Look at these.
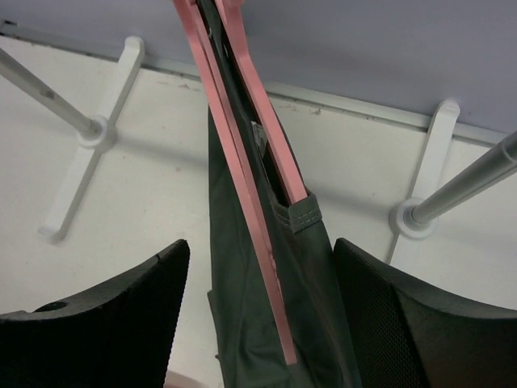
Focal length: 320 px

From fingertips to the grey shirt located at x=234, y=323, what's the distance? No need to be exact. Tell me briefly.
Around 321 millimeters, I'd say.
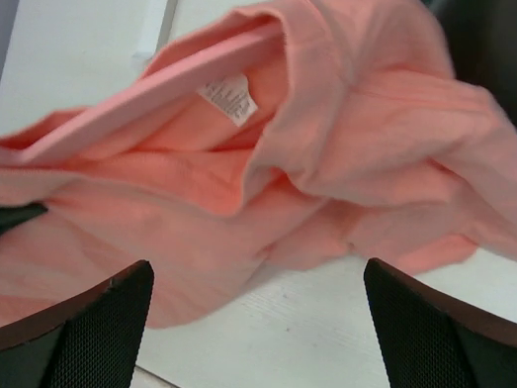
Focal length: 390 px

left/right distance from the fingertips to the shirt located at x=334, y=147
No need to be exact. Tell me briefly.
Approximately 42 millimeters right.
